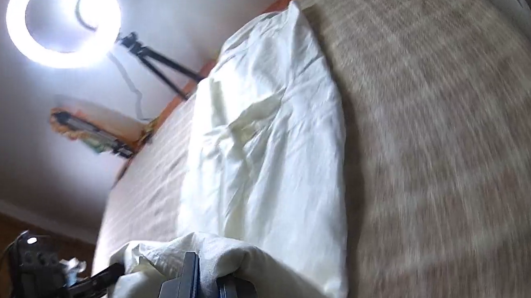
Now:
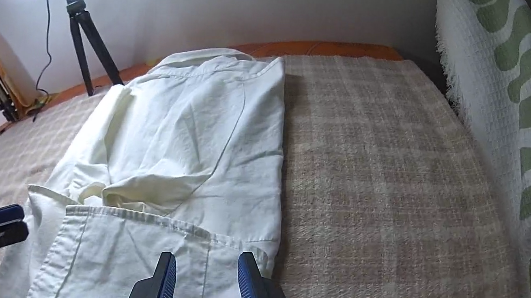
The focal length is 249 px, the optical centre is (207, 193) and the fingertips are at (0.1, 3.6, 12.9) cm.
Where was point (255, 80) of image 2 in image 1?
[287, 25]
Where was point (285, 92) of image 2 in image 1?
[309, 20]
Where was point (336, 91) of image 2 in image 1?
out of view
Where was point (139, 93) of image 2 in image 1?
[220, 77]
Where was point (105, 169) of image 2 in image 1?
[222, 127]
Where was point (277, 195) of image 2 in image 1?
[330, 76]
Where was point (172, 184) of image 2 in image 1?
[266, 103]
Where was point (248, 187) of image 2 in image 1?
[310, 81]
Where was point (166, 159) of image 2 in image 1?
[259, 97]
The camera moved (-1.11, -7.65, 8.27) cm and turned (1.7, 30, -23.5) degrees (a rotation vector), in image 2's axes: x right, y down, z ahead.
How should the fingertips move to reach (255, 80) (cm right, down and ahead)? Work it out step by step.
Same point in image 1: (287, 25)
Lens distortion: too large to triangulate
Estimated depth ≈ 25.3 cm
Right of the camera ≈ 5.3 cm
Down from the camera ≈ -12.5 cm
Offset = (right, down, depth) - fingertips = (5.3, -12.5, 25.3) - (0.1, 3.6, 12.9) = (5.2, -16.1, 12.4) cm
Between the fingers? no
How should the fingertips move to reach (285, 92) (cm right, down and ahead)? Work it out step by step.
Same point in image 1: (309, 20)
Lens distortion: too large to triangulate
Estimated depth ≈ 24.6 cm
Right of the camera ≈ 8.5 cm
Down from the camera ≈ -11.0 cm
Offset = (right, down, depth) - fingertips = (8.5, -11.0, 24.6) - (0.1, 3.6, 12.9) = (8.4, -14.6, 11.7) cm
Between the fingers? no
